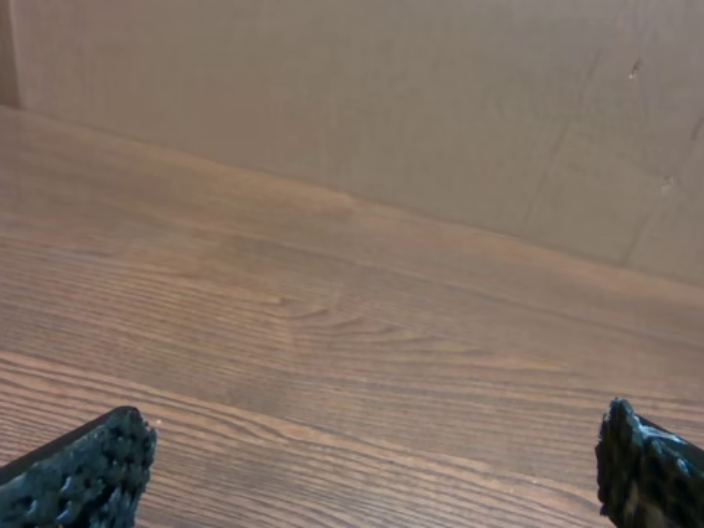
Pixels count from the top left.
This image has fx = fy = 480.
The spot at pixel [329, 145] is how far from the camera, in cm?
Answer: Roughly 60.1 cm.
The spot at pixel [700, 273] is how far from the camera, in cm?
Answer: Roughly 60.4 cm.
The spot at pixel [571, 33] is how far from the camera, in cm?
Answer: Roughly 50.3 cm.
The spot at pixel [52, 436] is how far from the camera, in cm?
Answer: Roughly 26.2 cm.
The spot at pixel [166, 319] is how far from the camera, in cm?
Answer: Roughly 35.7 cm.
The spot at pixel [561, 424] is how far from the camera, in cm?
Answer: Roughly 33.9 cm.
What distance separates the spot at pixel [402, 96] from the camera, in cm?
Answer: Looks like 56.0 cm.
